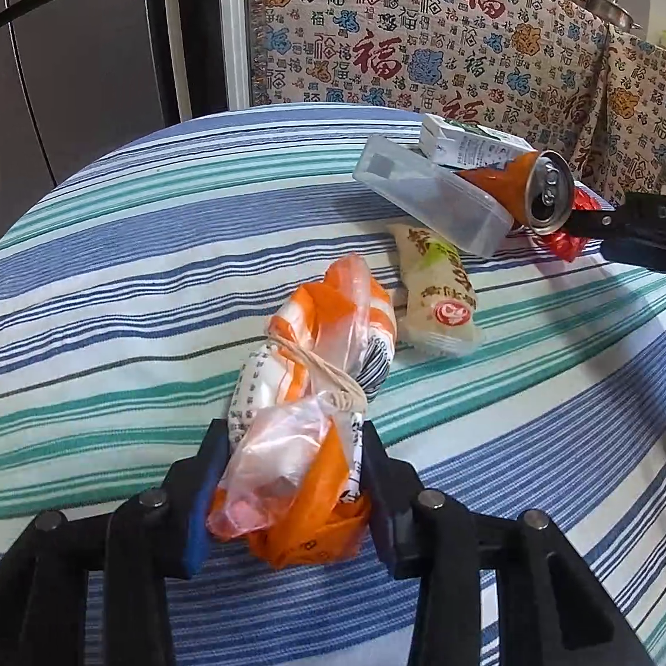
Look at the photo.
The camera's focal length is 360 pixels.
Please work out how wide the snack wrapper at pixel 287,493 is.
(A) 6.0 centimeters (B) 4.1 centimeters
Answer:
B
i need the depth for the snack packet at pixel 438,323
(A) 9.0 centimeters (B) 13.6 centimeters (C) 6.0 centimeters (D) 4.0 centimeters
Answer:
B
